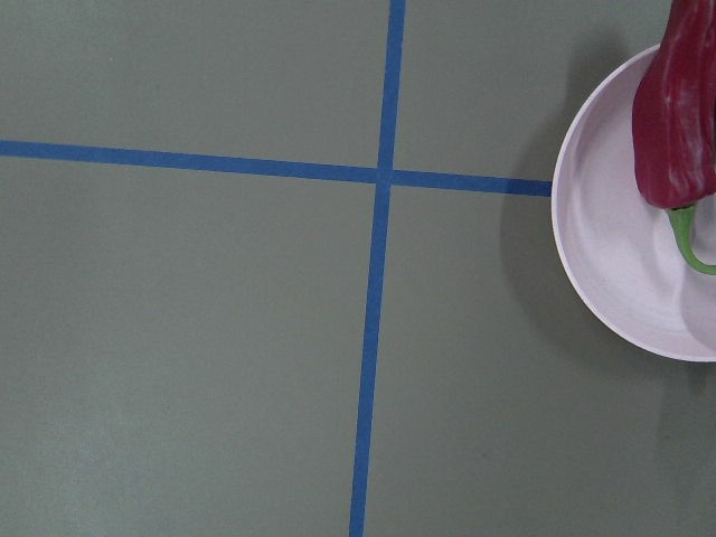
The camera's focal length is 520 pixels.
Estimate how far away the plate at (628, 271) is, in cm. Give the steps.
True span ≈ 16.5 cm
Edges: (593, 91), (659, 354)
Span in the image = √((659 − 593)² + (354 − 91)²) = 271 px
Distance = focal length × true span ÷ span in the image = 520 × 16.5 ÷ 271 = 31.7 cm
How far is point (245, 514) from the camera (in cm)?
36.2
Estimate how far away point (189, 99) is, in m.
0.341
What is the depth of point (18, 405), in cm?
35.8
